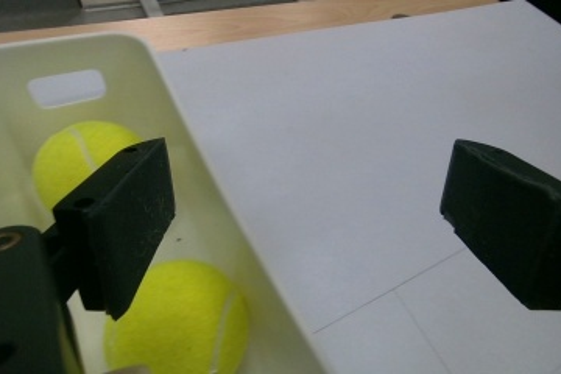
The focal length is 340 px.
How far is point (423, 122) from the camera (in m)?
0.347
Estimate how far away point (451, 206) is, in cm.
9.6
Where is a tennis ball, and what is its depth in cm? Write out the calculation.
Position in the image: (78, 148)
Opposite edges: (34, 184), (114, 124)
Apparent size = √((114 - 34)² + (184 - 124)²) = 100 px
Physical size ≈ 5.5 cm
Distance from the camera = focal length · physical size / apparent size = 340 · 5.5 / 100 = 18.7 cm
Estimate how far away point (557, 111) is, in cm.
40.4
